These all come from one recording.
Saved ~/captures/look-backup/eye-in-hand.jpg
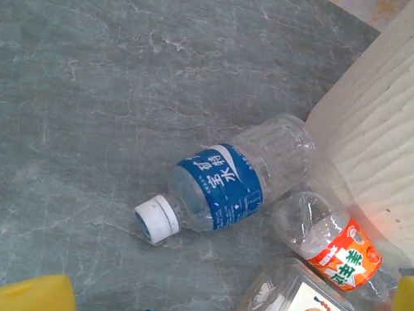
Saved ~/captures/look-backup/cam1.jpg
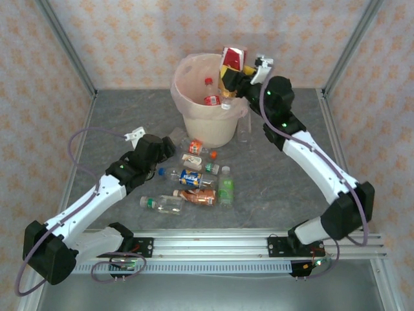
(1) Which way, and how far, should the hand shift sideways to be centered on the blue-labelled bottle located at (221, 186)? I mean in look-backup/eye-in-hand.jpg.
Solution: left: 9 mm
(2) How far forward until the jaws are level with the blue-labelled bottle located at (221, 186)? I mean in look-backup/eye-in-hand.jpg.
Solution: roughly 135 mm
